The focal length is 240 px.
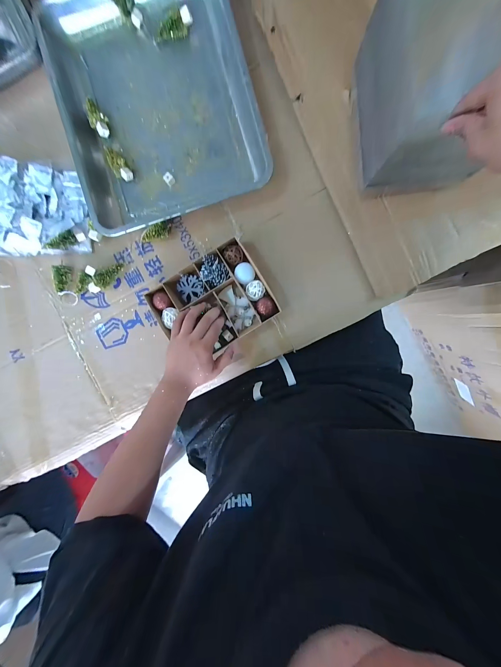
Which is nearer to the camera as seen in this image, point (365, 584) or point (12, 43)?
point (365, 584)

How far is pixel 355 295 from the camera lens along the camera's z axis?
1.525 ft

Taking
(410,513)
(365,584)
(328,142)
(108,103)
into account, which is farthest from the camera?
(108,103)

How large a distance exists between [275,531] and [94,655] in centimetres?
16.1

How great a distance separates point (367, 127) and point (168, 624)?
0.612 metres

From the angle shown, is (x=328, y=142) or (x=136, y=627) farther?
(x=328, y=142)

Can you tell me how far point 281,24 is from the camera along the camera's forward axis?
0.420 metres

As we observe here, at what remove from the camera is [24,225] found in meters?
0.455

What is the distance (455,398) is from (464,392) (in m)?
0.101

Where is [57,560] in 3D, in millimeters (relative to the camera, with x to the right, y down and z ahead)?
(-232, 274, 285)

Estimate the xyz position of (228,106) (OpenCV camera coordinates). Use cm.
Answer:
(-4.3, -43.1, 44.9)

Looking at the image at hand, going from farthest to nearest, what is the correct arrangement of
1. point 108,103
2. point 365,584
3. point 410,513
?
point 108,103 → point 410,513 → point 365,584

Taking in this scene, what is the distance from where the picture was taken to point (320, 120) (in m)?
0.424

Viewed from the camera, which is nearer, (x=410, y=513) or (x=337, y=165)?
(x=410, y=513)

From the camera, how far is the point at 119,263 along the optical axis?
48.4cm

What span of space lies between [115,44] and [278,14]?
0.316m

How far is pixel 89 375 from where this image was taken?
50.2 centimetres

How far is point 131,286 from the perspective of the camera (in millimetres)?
489

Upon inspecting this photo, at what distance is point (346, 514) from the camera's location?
0.658ft

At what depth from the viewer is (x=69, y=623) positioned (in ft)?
0.704

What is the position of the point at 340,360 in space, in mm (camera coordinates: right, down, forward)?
(182, 55, 478)

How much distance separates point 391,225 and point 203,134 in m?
0.396

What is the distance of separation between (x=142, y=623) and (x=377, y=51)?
670mm
